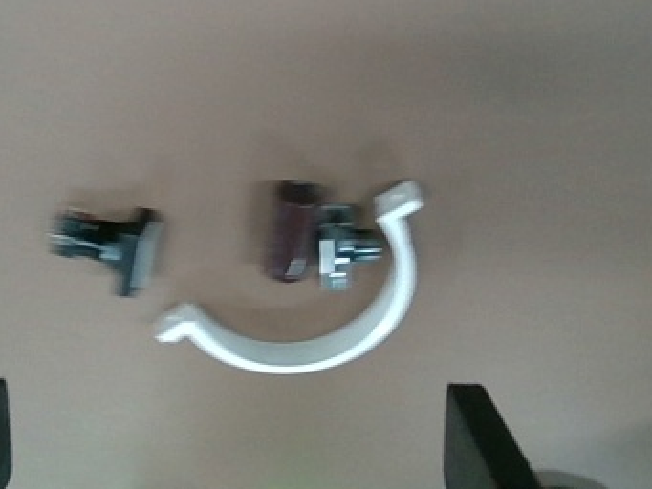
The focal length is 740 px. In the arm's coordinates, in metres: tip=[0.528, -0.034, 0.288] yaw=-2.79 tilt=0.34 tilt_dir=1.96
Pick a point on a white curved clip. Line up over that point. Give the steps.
White curved clip: at (347, 344)
Going straight down, the gripper lands at: (246, 40)
Gap right in the image ≈ 0.063 m
Gap up in the image ≈ -0.221 m
Image right, in the arm's axes = (cos(yaw), sin(yaw)) = (cos(-2.79), sin(-2.79)) = (-0.939, -0.344)
Image up, in the arm's axes = (-sin(yaw), cos(yaw)) = (0.344, -0.939)
Move = gap right × image right + gap up × image up = 0.063 × (-0.939, -0.344) + (-0.221) × (0.344, -0.939) = (-0.135, 0.186) m
Target = tip + move = (0.528, -0.034) + (-0.135, 0.186) = (0.393, 0.152) m
Length of the move = √((-0.135)² + 0.186²) = 0.230 m
Lined up to begin with (within 0.02 m)? 0.230 ≥ 0.02, so no
